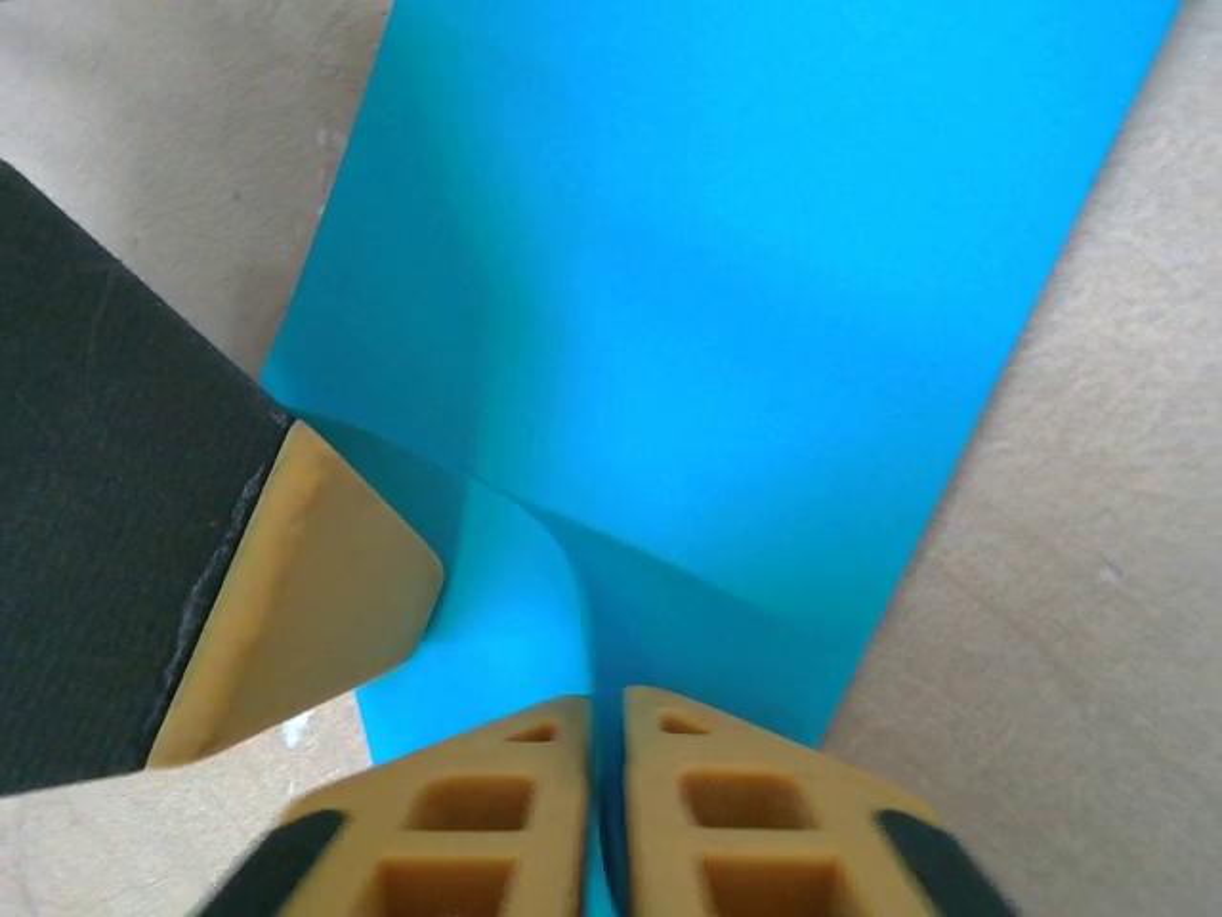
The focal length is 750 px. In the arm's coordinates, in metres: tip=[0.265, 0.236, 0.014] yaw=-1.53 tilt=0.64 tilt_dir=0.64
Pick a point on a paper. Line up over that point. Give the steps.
Paper: pixel (764, 287)
Spot straight below the gripper: (622, 717)
Gap right in the picture ≈ 0.019 m
Gap up in the picture ≈ 0.053 m
Picture right, in the arm's axes = (cos(yaw), sin(yaw)) = (cos(-1.53), sin(-1.53)) = (0.041, -0.999)
Picture up, in the arm's axes = (-sin(yaw), cos(yaw)) = (0.999, 0.041)
Move = gap right * picture right + gap up * picture up = 0.019 * (0.041, -0.999) + 0.053 * (0.999, 0.041) = (0.054, -0.017) m
Goal = tip + move = (0.265, 0.236) + (0.054, -0.017) = (0.319, 0.219) m
Distance to move = sqrt(0.054^2 + (-0.017)^2) = 0.057 m
Lined up before moving (within 0.02 m)? 0.057 >= 0.02, so no
